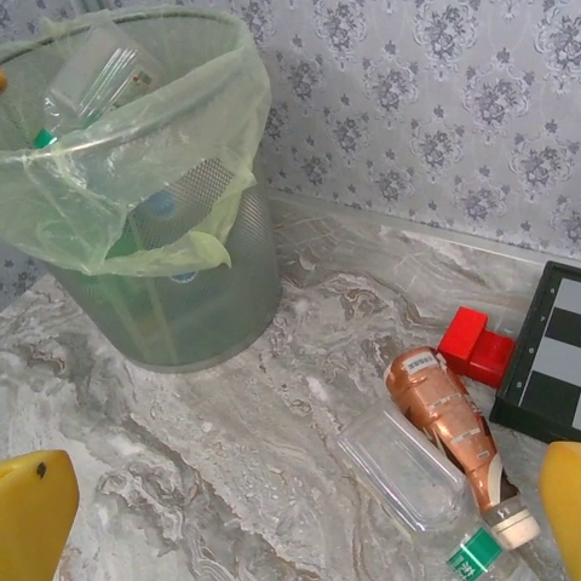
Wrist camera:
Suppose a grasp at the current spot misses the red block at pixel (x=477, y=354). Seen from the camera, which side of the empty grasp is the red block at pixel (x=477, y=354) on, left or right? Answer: right
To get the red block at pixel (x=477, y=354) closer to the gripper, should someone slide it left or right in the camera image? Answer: left
